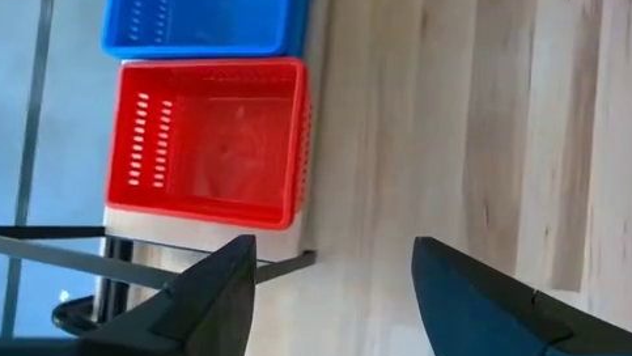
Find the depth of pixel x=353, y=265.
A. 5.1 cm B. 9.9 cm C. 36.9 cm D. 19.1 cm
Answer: C
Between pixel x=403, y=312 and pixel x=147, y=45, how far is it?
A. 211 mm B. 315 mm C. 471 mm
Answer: B
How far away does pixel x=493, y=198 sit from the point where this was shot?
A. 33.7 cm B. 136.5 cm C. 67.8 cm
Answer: A
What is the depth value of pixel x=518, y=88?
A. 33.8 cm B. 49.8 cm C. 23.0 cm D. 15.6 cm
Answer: A
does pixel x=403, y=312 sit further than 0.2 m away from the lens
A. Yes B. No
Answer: A
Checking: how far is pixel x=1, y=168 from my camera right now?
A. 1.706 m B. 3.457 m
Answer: A
